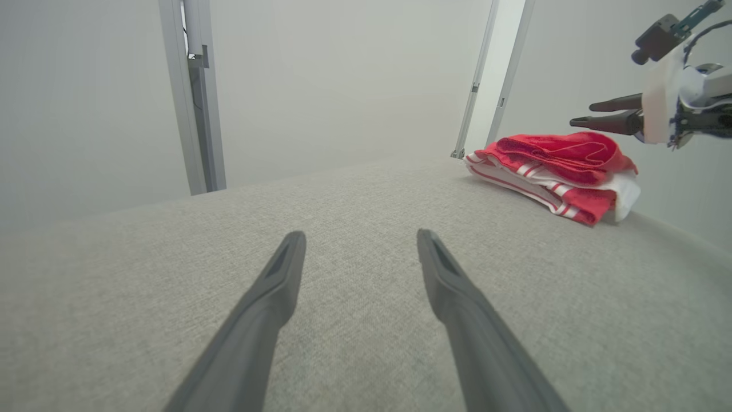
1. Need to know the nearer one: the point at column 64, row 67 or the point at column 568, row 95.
The point at column 64, row 67
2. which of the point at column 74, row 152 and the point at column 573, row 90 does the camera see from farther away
The point at column 573, row 90
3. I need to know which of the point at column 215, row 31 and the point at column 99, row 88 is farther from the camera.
The point at column 215, row 31
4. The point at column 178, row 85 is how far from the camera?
Around 17.6 inches
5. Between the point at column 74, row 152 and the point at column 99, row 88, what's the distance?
Around 3.8 inches
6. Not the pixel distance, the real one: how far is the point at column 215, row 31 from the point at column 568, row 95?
Around 36.4 inches
